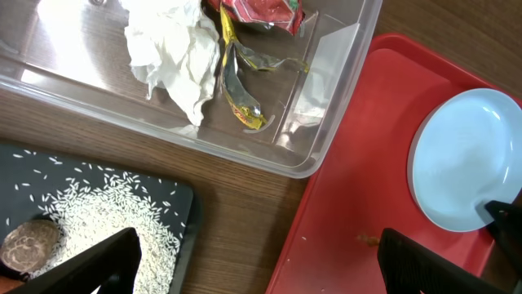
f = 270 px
the red tray at (357, 202) or the white tissue at (171, 33) closer to end-of-arm tool: the white tissue
lateral correction for the plate at (465, 159): right
fingers to the plate at (465, 159) forward along the tool axis: 0.237m
